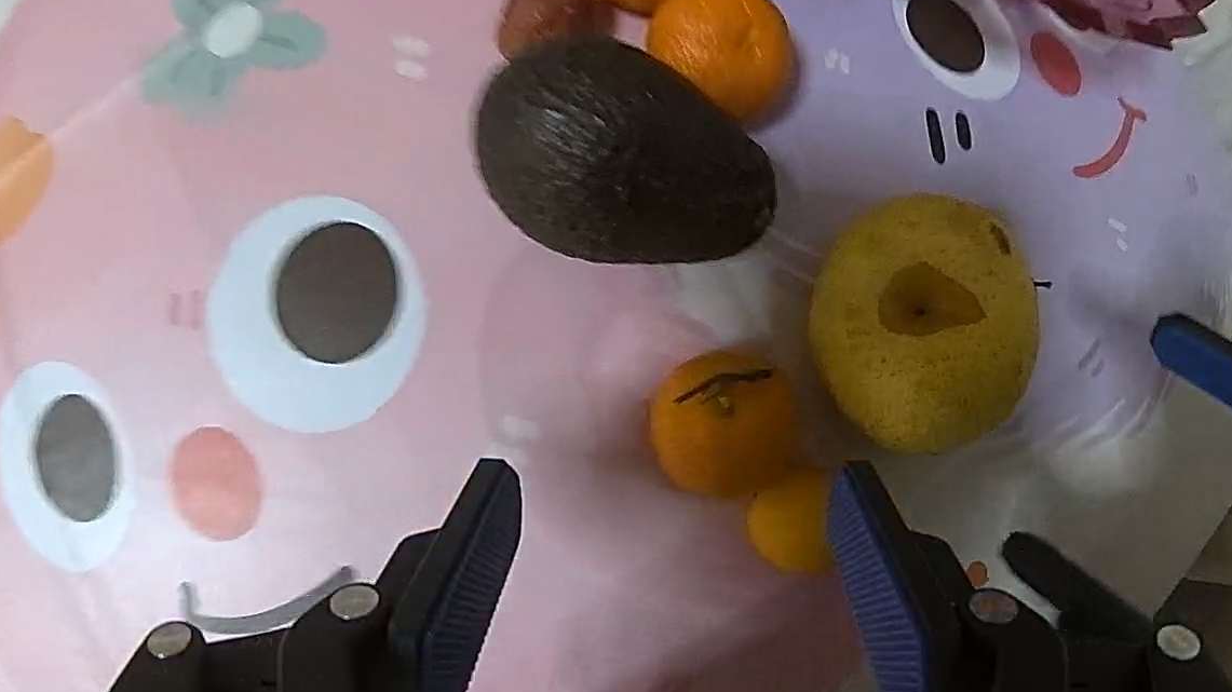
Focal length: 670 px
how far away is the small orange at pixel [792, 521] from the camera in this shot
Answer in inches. About 6.7 in.
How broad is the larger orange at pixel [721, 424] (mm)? About 39 mm.
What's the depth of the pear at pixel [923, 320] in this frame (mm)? About 160 mm.
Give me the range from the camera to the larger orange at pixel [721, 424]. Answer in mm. About 160 mm.
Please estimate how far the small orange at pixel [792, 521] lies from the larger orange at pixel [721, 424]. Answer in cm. About 3.6 cm.
